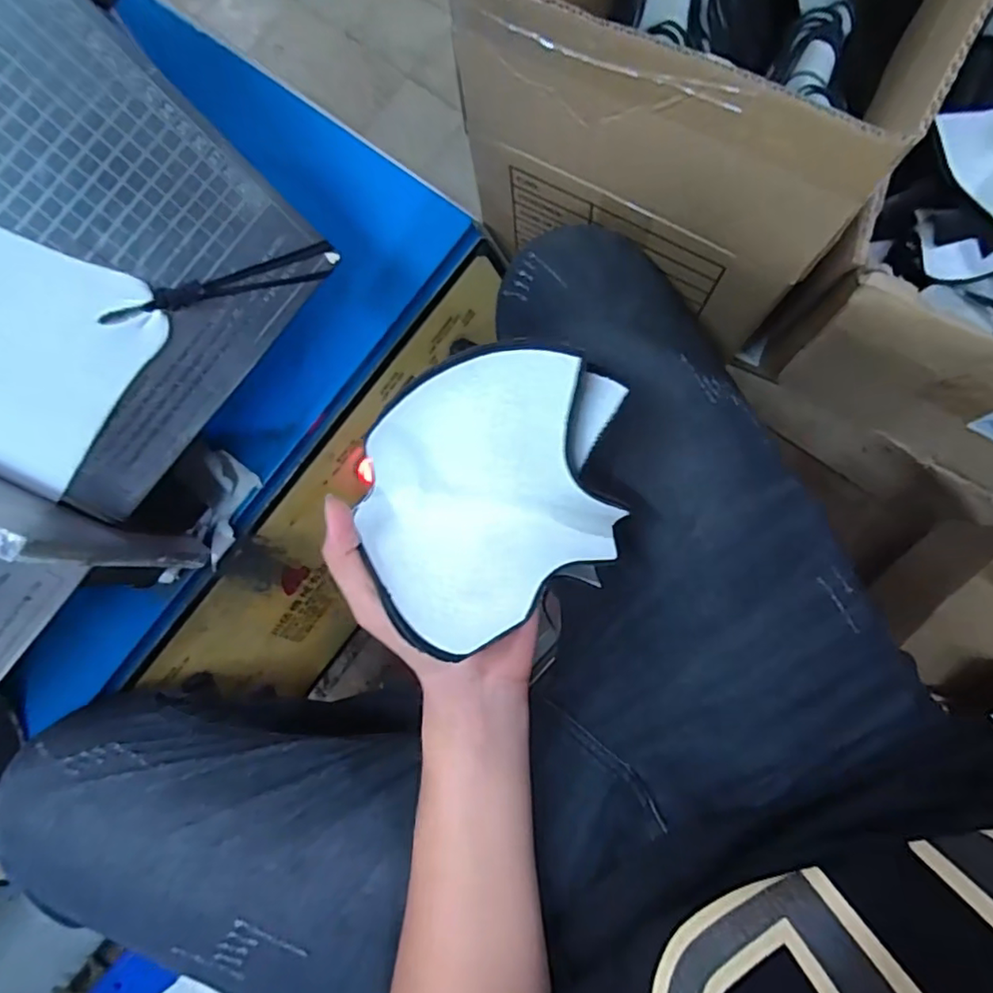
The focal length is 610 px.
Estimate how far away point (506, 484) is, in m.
0.293
